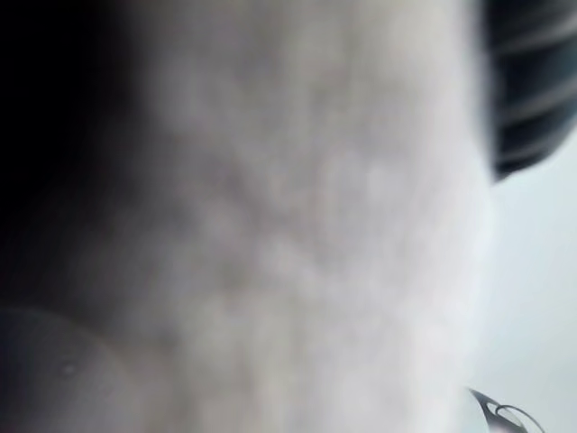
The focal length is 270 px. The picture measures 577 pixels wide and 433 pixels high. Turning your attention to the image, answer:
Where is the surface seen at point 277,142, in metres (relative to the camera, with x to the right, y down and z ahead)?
(-0.005, -0.021, 0.070)

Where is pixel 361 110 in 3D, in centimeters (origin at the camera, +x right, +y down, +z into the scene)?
(1.9, -3.2, 7.7)

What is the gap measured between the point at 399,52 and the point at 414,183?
1.52 inches

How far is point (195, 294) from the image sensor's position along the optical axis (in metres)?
0.063

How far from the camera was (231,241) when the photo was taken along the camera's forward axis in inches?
2.69

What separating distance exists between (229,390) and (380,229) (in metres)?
0.059

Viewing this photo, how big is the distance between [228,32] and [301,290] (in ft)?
0.212

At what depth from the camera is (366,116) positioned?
3.09 inches

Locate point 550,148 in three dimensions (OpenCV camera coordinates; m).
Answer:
(0.117, -0.035, 0.125)

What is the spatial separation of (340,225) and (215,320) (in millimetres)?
41

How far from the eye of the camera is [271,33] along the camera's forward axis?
0.210 feet

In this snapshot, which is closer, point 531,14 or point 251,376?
point 251,376

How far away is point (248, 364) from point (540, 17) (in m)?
0.147

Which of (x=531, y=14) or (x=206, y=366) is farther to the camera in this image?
(x=531, y=14)

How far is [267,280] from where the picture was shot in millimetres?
72

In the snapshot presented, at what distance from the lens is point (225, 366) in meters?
0.064

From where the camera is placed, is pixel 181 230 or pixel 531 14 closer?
pixel 181 230

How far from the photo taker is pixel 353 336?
3.24 inches

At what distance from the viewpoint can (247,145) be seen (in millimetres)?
68

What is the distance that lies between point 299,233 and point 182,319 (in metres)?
0.035

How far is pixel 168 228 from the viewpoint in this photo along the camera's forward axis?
62 mm
